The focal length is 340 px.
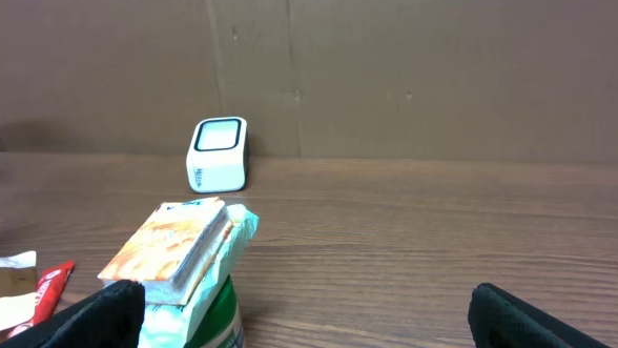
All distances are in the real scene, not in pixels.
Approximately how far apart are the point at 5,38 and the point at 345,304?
85.0 centimetres

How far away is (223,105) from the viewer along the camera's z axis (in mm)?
644

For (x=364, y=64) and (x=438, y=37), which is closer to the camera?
(x=438, y=37)

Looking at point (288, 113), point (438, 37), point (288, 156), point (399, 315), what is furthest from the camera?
point (288, 156)

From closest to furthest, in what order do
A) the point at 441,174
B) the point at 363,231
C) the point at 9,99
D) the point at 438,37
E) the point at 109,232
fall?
the point at 363,231, the point at 109,232, the point at 438,37, the point at 441,174, the point at 9,99

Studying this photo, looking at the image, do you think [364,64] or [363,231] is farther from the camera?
[364,64]

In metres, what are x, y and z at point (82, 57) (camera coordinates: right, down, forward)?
(-0.449, -0.231, 0.669)

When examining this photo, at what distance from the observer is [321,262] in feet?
1.232

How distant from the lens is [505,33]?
48.8cm

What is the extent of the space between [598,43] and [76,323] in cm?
63.6

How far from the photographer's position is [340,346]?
0.281m

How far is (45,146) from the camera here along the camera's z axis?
80.6 centimetres

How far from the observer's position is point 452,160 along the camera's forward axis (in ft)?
1.932

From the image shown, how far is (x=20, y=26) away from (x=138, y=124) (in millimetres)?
289

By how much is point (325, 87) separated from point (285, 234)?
0.914 ft

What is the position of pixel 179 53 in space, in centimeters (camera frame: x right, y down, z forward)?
(-23.6, -22.0, 61.7)

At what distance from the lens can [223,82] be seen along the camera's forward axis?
0.622 m

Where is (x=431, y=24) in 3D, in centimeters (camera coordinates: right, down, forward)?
(18.2, -22.1, 50.4)

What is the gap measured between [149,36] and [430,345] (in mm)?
646

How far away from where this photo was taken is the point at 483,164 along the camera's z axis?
563 mm

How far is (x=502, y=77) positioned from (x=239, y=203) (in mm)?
441

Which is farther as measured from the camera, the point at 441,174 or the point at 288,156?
the point at 288,156

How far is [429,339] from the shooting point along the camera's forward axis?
282 mm
